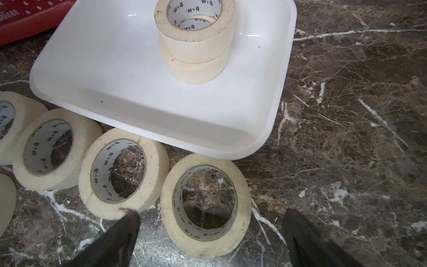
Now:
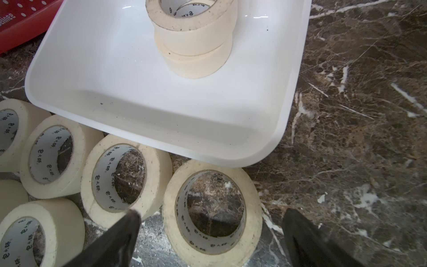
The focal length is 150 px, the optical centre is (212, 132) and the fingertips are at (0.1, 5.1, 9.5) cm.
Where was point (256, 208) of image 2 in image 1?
[246, 198]
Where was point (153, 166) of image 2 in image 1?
[152, 160]
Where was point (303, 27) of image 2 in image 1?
[288, 47]
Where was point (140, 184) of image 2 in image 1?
[137, 179]
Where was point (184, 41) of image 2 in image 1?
[187, 50]
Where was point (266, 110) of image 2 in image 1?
[256, 114]
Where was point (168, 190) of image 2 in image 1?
[166, 182]
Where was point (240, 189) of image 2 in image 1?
[233, 182]
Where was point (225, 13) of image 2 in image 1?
[225, 30]
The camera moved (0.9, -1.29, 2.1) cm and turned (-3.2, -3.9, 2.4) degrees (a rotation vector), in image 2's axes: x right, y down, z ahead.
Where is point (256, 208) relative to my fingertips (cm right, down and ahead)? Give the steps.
Match in image 1: (246, 198)
Lens distortion: small
Corrected for the turn = (246, 198) rotated by (3.2, 3.9, -2.4) degrees = (259, 188)
Parallax in y = 188 − 208 = -20 px
Pixels from centre = 188 − 132 = 56 px
Depth = (focal length × move down − pixels from centre × move ahead) / parallax = (150 × (-1.29) − 56 × 2.1) / (-20) = (-193.5 − 117.6) / (-20) = -311.1 / (-20) = 15.6 cm
Right of the camera ≈ 4.6 cm
Down from the camera ≈ 7.4 cm
Offset = (right, down, depth) − fingertips = (4.6, 7.4, 15.6) − (0.1, 5.1, 9.5) = (4.5, 2.3, 6.1) cm
Between the fingers? no
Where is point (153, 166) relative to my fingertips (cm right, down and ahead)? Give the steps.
Match in image 1: (152, 160)
Lens distortion: small
Corrected for the turn = (152, 160) rotated by (3.2, 3.9, -2.4) degrees = (165, 153)
Parallax in y = 153 − 166 = -13 px
Pixels from centre = 153 − 132 = 21 px
Depth = (focal length × move down − pixels from centre × move ahead) / parallax = (150 × (-1.29) − 21 × 2.1) / (-13) = (-193.5 − 44.1) / (-13) = -237.6 / (-13) = 18.3 cm
Right of the camera ≈ -7.3 cm
Down from the camera ≈ 3.8 cm
Offset = (right, down, depth) − fingertips = (-7.3, 3.8, 18.3) − (0.1, 5.1, 9.5) = (-7.4, -1.3, 8.8) cm
Between the fingers? no
